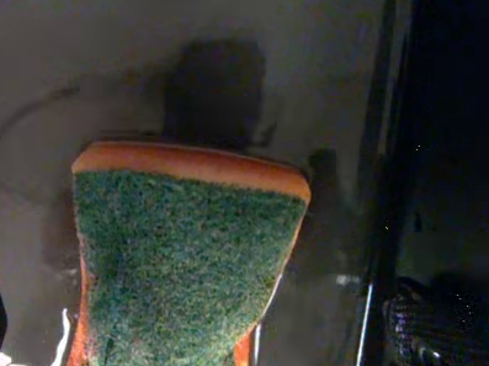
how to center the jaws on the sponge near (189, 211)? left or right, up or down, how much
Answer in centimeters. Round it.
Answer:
left: 0; up: 2
